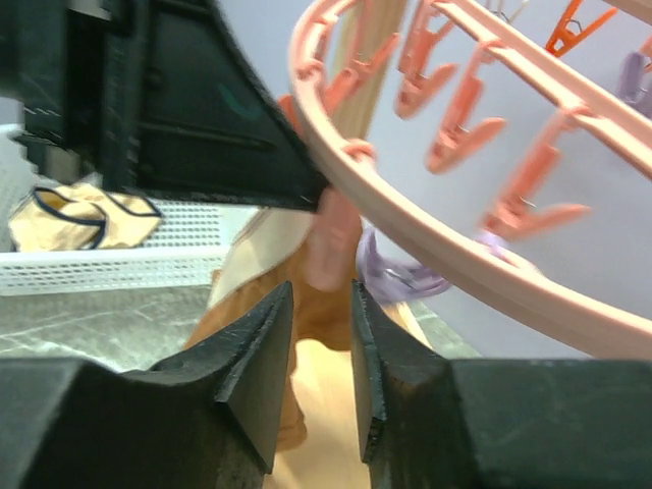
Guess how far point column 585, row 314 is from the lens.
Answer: 107 mm.
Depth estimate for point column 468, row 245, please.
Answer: 117 mm.
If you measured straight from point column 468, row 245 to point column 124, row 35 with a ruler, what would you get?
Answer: 120 mm.
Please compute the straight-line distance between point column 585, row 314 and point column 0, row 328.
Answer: 562 mm.
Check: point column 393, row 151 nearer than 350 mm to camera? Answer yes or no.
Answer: No.
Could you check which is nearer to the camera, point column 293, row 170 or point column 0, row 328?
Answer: Point column 293, row 170.
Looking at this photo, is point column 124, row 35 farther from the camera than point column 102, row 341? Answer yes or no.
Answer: No.
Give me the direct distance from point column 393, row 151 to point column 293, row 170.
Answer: 449 mm.
